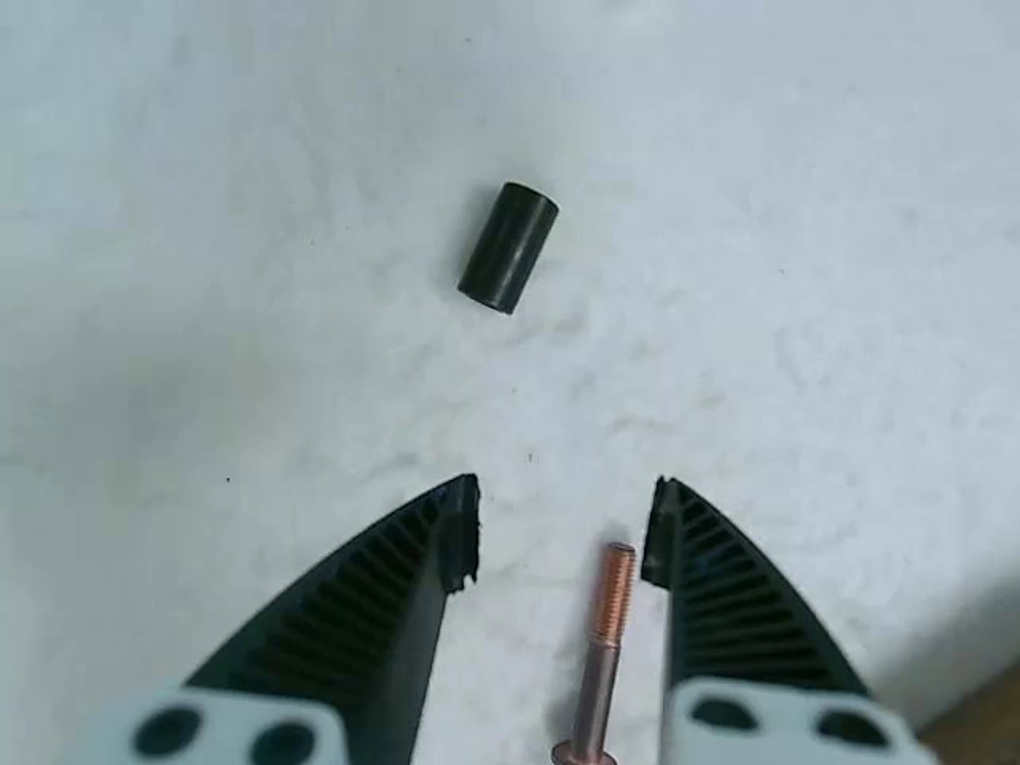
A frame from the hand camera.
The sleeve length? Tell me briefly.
Roughly 0.034 metres at its longest.

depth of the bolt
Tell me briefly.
I'd say 0.218 metres.

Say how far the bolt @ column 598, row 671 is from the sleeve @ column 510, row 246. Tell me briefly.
About 0.129 metres, straight-line.

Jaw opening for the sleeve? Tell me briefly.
Probably around 0.017 metres.

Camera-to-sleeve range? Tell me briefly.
0.199 metres from the camera.

